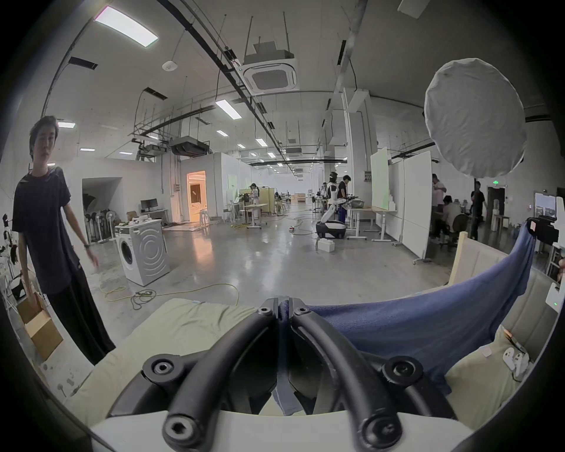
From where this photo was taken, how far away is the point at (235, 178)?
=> 7.15 metres
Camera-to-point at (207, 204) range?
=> 6.60 metres
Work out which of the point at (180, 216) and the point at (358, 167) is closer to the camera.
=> The point at (358, 167)
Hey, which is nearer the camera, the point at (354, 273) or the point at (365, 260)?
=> The point at (354, 273)
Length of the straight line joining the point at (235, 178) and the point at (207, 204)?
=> 1.72 metres
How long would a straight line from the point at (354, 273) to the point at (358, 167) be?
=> 4.26 metres
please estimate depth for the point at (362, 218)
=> 5.15 metres
